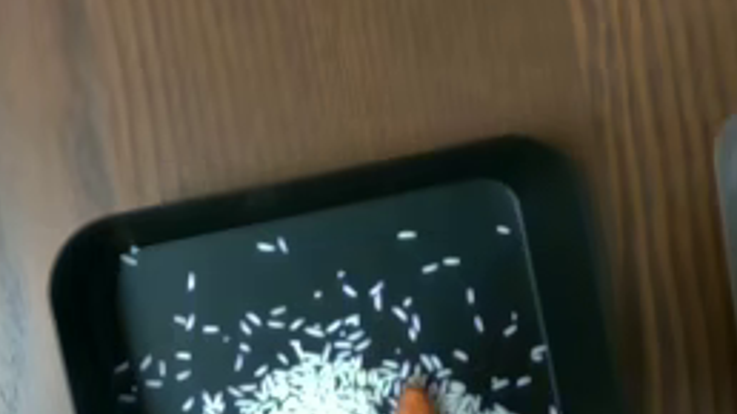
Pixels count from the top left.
distance camera the spot at pixel (127, 235)
=> 34 cm.
How far into the scene is the spot at pixel (732, 281), counting from the camera?
=> 38 cm.
At what distance from the camera does the spot at pixel (535, 78) appear?
=> 38 cm.
Give me the range from the camera to the spot at pixel (538, 101).
=> 38 cm.
